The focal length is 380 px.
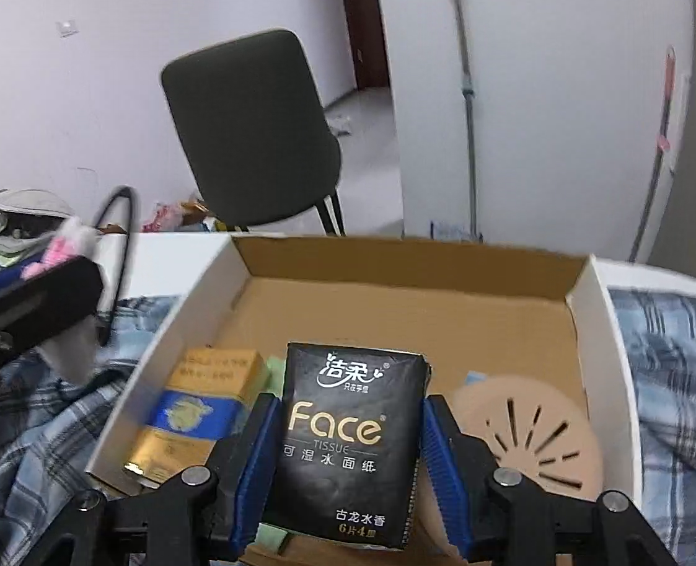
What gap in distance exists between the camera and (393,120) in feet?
9.237

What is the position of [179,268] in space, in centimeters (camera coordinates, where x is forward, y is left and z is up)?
(33.3, 15.8, 1.5)

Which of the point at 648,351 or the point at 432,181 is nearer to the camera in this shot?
the point at 648,351

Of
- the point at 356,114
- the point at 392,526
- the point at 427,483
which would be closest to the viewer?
the point at 392,526

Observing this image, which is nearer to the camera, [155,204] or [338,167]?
[338,167]

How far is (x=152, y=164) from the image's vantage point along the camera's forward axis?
1.734 meters

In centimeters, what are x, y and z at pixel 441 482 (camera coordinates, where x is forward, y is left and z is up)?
(8.4, -2.4, -5.0)

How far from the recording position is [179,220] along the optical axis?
5.538 ft

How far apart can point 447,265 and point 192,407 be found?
166 mm

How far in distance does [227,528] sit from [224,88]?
2.966 feet

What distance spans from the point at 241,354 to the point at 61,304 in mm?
122

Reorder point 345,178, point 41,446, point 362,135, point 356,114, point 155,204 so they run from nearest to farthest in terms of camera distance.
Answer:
point 41,446
point 155,204
point 345,178
point 362,135
point 356,114

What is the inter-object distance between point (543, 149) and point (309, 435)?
1.206m

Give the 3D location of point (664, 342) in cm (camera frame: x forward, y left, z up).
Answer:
(18.6, -21.0, -3.5)

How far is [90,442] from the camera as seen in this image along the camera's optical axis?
7.17 inches

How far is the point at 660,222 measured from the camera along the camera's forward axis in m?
0.955

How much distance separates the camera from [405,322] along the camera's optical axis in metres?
0.227

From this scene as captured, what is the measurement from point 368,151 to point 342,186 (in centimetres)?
50.0

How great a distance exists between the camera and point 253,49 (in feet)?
2.351

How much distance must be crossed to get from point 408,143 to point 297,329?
1.128 metres

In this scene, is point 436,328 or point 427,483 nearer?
point 427,483

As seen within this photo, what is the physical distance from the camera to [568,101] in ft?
2.935

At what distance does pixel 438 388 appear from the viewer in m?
0.192
